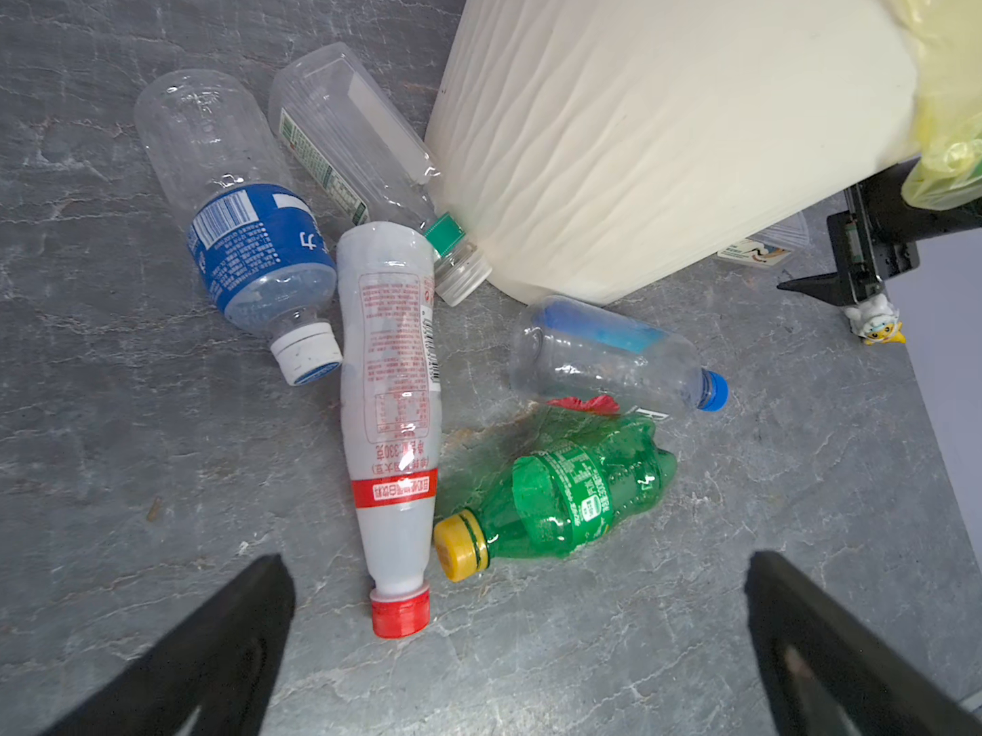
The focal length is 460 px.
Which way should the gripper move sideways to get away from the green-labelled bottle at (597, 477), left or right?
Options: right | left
left
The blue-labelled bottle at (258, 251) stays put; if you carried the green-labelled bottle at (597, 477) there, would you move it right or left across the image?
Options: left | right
left
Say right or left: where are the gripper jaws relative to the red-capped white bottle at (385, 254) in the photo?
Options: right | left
right
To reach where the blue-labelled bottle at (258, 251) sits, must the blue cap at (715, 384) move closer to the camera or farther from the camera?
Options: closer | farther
closer
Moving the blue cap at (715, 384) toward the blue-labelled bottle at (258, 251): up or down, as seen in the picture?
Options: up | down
up
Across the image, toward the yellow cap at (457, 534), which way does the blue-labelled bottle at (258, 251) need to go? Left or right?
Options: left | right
right
